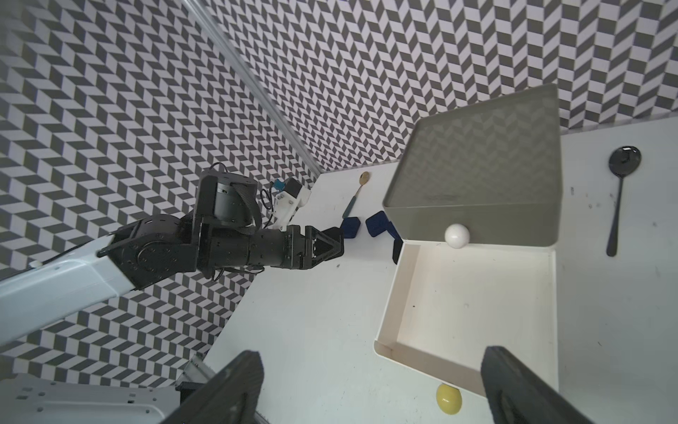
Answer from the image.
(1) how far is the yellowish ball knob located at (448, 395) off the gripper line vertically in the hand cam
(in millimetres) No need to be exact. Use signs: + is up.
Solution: -190
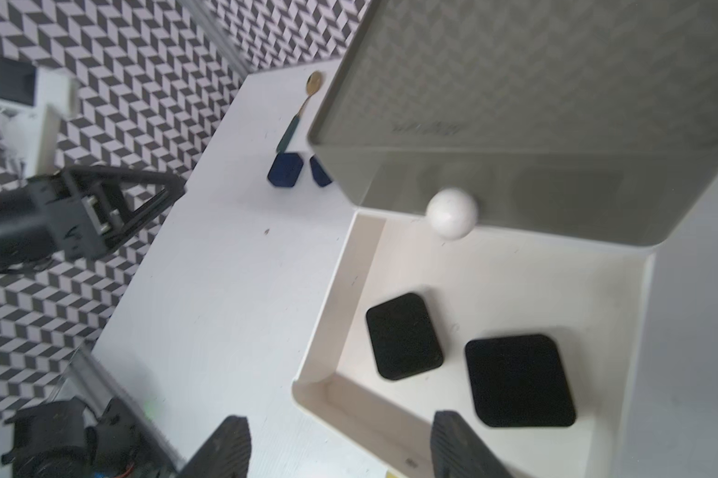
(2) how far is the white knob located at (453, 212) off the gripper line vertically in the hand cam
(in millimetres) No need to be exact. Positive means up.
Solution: +28
